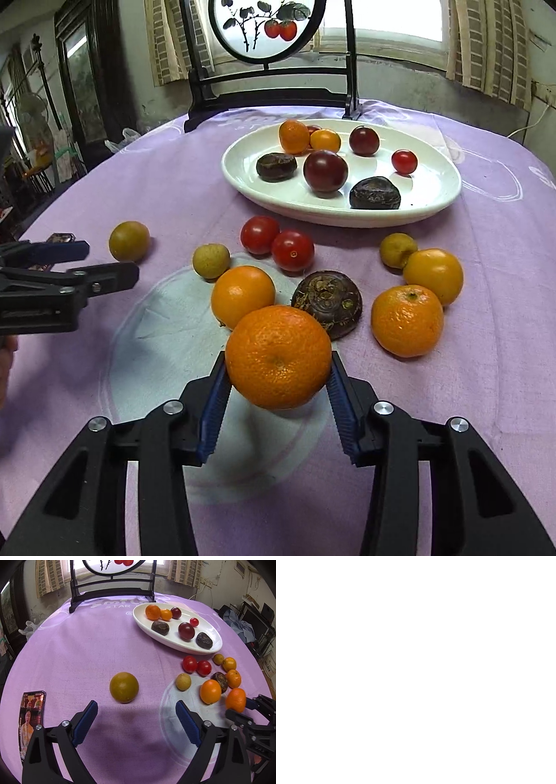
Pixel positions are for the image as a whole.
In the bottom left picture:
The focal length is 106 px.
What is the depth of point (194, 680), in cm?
16.8
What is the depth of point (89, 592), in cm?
33.1
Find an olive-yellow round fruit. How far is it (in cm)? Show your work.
Pixel: (123, 687)
Edge pixels: (124, 671), (124, 702)
Span in pixels = 702 − 671 = 31 px
True span ≈ 3.9 cm
Distance from the camera = focal length × true span / span in pixels = 106 × 3.9 / 31 = 13.3 cm
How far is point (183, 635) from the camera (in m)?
0.21
